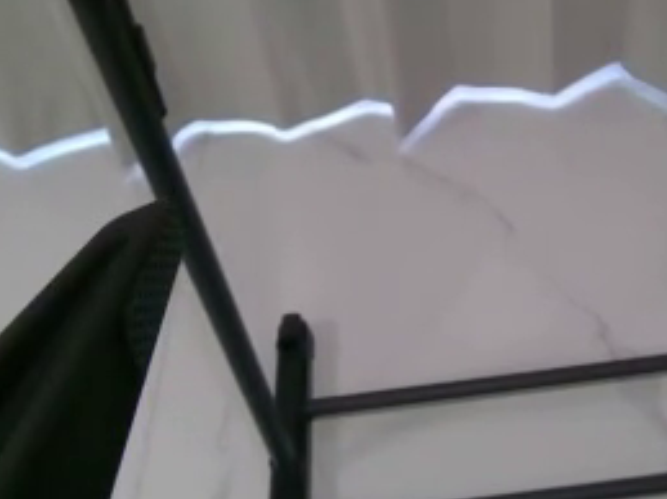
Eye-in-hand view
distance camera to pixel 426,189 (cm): 117.9
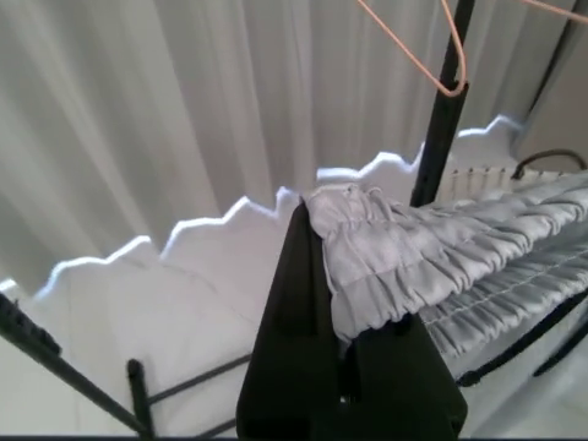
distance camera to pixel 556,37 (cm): 146.8
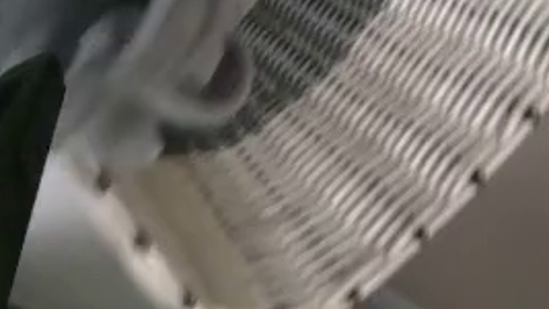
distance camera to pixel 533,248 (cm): 84.9
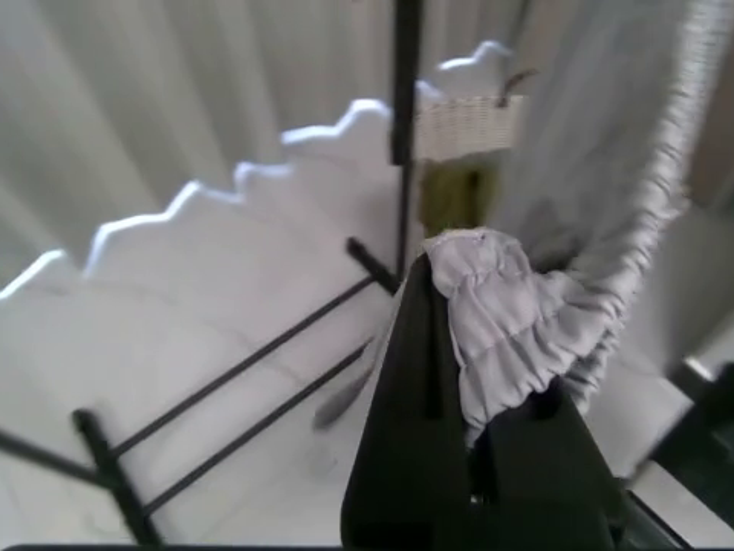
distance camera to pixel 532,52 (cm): 158.3
